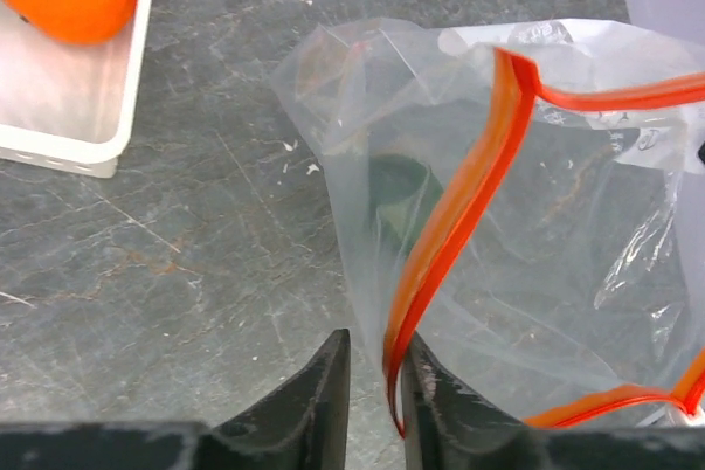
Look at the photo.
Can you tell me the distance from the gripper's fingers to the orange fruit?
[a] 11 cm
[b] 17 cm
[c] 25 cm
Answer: c
